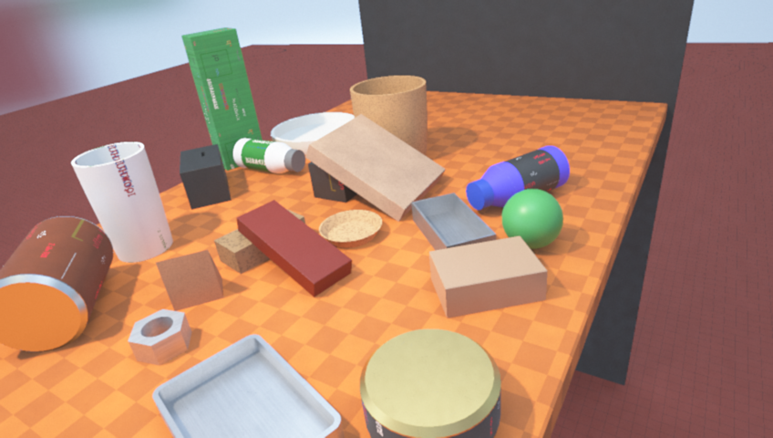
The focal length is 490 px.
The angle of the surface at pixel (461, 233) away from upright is 90 degrees.
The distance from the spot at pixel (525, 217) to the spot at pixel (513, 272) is 6.8 cm.
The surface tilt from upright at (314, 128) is 88 degrees.
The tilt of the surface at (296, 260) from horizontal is 15 degrees.
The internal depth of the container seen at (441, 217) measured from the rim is 2.0 cm.
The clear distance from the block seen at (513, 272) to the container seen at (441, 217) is 1.4 cm.
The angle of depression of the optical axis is 29 degrees.
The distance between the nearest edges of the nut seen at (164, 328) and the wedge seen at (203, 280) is 2.3 cm.
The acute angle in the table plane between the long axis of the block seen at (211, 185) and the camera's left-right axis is 70 degrees.
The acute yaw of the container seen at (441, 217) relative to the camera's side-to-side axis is 74 degrees.
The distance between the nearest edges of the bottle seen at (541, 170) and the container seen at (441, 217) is 1.1 cm.
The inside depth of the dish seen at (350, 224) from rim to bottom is 1.0 cm.
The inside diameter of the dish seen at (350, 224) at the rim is 6.3 cm.
